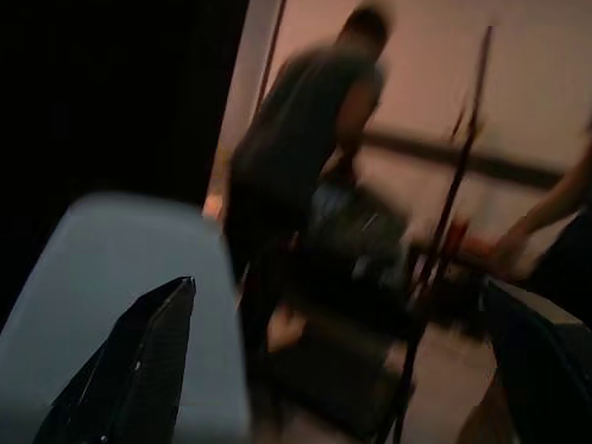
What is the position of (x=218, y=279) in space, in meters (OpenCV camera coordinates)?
(-0.130, 0.096, 0.800)

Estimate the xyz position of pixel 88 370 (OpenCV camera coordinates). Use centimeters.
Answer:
(-3.3, 2.4, 7.6)

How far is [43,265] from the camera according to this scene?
721 mm

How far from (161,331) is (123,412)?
0.064 ft

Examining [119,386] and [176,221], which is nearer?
[119,386]

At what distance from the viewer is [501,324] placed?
9.8 centimetres

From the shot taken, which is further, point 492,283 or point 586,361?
point 492,283

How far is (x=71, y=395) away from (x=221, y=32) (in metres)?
0.940

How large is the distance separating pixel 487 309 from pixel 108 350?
0.257 ft

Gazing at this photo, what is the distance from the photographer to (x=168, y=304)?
0.308 feet

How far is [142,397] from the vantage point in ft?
0.251

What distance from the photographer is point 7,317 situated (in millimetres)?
773

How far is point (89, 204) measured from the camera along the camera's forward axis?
75.4 cm

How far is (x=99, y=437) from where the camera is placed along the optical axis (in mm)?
66

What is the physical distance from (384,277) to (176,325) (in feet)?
3.173

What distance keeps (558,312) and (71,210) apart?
768 millimetres

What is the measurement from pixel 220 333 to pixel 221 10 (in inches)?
23.29

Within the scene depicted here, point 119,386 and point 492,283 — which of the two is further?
point 492,283

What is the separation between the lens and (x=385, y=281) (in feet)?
3.354

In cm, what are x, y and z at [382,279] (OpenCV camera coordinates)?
(18.5, 12.4, 102.9)

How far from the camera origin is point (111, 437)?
0.067 meters

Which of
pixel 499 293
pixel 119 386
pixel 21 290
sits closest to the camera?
pixel 119 386

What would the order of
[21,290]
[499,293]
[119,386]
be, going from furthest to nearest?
[21,290], [499,293], [119,386]
